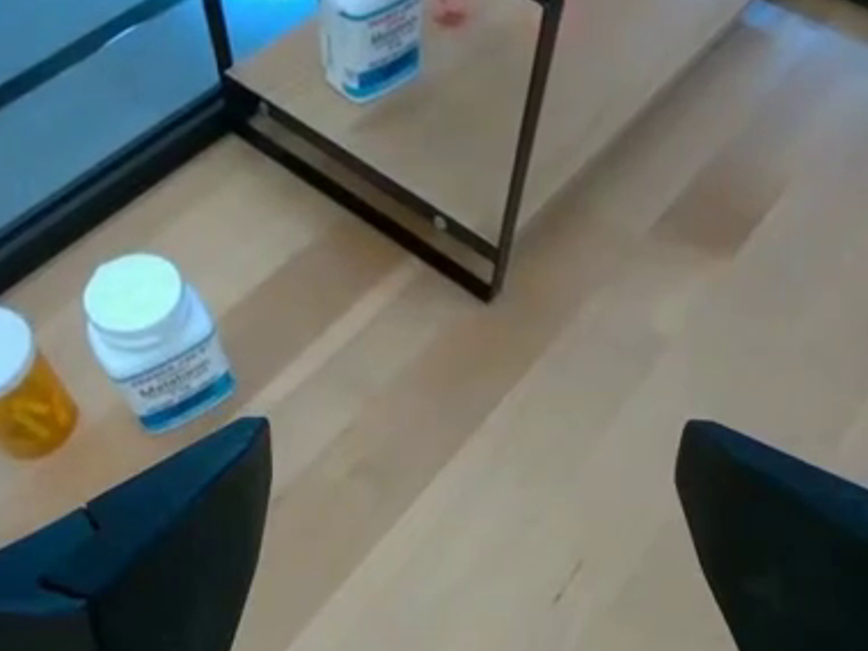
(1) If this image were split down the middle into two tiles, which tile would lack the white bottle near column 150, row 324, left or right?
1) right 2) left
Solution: 1
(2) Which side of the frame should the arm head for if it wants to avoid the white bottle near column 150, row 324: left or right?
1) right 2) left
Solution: 1
